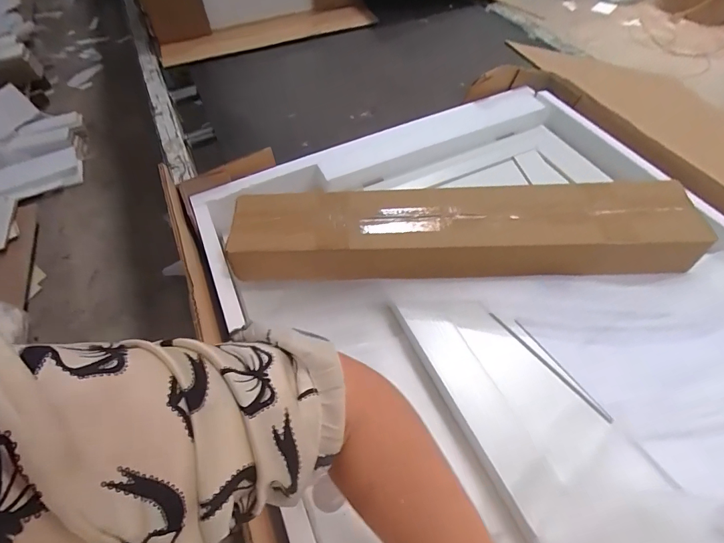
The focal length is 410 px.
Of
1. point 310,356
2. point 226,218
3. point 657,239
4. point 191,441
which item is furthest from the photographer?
point 226,218

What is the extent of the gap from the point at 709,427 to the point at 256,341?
0.45 m

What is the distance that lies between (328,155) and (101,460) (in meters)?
0.55

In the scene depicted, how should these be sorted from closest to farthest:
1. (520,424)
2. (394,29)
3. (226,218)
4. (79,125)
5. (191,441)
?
(191,441), (520,424), (226,218), (394,29), (79,125)

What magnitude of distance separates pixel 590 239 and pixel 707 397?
0.19m

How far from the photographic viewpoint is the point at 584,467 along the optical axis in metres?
0.38

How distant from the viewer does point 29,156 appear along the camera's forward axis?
6.889 ft

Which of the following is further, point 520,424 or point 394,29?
point 394,29

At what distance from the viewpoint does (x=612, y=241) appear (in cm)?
47.8

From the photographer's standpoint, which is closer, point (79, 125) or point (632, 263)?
point (632, 263)

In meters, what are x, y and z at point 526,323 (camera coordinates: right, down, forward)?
(0.187, 0.059, 0.475)

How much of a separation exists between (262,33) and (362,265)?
105.7cm

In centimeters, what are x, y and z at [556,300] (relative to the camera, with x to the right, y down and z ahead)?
(22.4, 3.4, 48.2)

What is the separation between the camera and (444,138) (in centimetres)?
65.4

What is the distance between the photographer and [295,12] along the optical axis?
130.0cm

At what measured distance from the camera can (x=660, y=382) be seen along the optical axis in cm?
43.6

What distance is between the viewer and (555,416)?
419 millimetres

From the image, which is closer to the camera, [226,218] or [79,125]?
[226,218]

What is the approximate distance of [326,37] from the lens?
112.9 cm

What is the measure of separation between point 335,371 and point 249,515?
90 millimetres

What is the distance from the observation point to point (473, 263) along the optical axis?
50.2cm

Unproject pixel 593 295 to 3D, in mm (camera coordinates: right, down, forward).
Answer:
(268, 28, 484)

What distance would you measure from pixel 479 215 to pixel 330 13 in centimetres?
104.0
